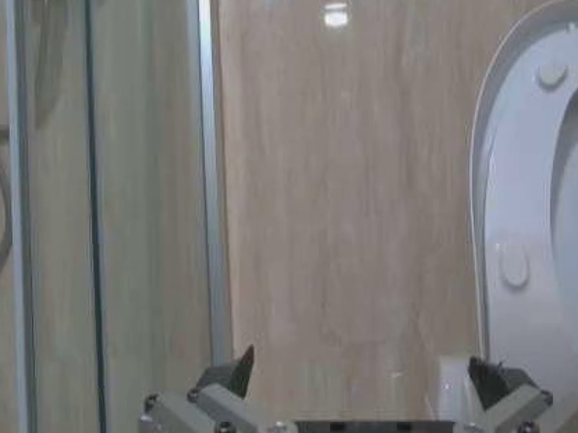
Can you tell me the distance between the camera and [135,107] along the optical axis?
0.645 metres

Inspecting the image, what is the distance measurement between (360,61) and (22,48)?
1.908ft

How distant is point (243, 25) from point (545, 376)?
2.403 ft

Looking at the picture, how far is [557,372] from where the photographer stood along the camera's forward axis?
0.455 meters

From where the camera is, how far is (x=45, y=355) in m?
0.457

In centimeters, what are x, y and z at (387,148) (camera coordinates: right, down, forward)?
(19.3, -10.0, 86.8)

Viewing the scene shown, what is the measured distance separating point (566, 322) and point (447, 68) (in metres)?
0.506

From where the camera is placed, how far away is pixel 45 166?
472 mm

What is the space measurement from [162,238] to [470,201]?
46.5cm

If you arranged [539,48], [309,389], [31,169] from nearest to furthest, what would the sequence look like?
[31,169] → [539,48] → [309,389]

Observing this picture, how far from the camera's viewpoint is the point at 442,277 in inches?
32.99

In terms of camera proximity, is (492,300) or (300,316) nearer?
(492,300)

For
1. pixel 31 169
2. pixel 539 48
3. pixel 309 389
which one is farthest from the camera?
pixel 309 389

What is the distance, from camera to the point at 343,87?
2.920 ft

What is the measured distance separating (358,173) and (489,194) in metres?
0.377

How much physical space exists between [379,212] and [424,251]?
10.3cm

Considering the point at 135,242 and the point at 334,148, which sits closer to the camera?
the point at 135,242

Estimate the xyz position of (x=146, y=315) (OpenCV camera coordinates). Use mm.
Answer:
(-198, 105, 662)

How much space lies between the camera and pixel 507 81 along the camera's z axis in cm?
57.8

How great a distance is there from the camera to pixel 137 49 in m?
0.668

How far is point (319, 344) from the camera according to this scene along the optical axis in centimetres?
85.9

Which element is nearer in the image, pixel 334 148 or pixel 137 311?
pixel 137 311

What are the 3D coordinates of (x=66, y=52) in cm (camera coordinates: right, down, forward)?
(-23.5, -13.1, 51.4)
